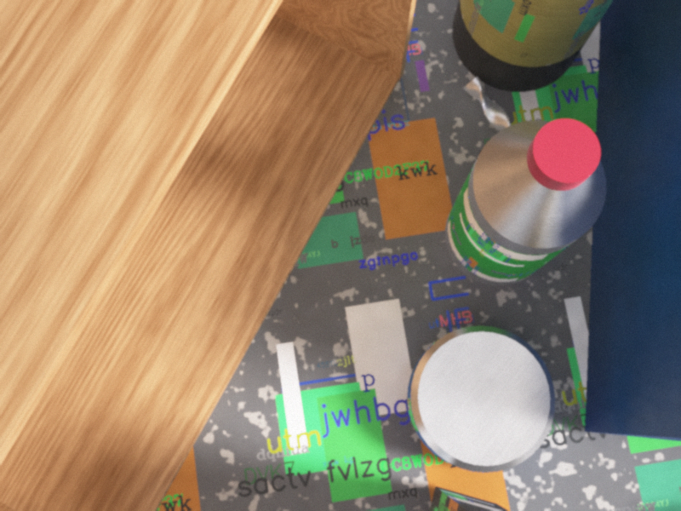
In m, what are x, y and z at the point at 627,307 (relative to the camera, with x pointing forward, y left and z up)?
(0.435, -0.158, -0.029)

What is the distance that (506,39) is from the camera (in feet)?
1.55

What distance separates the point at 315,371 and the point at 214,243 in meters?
0.10

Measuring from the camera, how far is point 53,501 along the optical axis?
47.9 centimetres

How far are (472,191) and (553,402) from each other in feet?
0.47

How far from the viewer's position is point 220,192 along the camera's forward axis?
0.52 metres

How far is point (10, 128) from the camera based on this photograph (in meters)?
0.22

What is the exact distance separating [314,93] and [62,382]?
0.25m

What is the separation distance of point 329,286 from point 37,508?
0.731 feet

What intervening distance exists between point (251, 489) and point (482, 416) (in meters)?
0.15

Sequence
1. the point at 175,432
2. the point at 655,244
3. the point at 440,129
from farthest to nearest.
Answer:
the point at 440,129 → the point at 175,432 → the point at 655,244

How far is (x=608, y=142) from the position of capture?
500 mm

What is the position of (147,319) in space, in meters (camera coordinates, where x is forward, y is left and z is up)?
(0.500, 0.122, -0.041)

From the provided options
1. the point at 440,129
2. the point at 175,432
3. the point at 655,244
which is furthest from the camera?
the point at 440,129

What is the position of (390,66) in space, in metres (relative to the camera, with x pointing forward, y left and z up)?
(0.524, -0.033, 0.125)

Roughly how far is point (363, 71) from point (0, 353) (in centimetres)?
37.0

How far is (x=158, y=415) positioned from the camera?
489mm

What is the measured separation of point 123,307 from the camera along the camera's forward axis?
502 millimetres

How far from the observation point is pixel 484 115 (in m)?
0.53

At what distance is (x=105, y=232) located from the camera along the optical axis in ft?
0.71

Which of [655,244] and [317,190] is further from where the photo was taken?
[317,190]

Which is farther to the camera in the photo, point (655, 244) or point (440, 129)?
point (440, 129)
